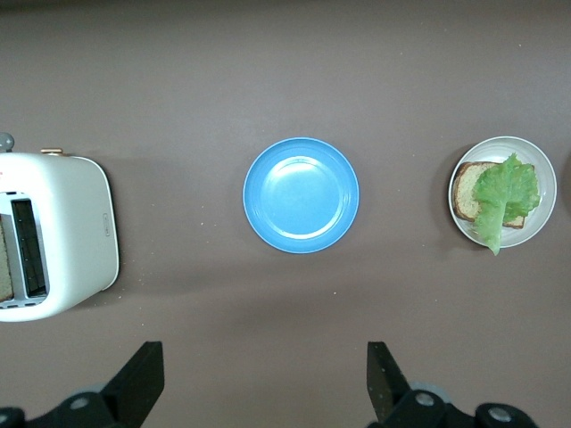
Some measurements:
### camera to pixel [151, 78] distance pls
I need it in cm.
58.2 cm

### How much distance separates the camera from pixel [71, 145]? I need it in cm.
58.7 cm

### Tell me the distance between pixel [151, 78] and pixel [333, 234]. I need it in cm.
41.0 cm

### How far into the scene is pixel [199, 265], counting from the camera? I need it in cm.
61.9 cm

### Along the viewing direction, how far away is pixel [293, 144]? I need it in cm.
58.8 cm

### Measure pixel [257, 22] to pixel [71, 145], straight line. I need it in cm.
38.0 cm

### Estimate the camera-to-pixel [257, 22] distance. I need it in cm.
58.2 cm

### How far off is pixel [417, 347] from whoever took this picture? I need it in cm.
65.5 cm

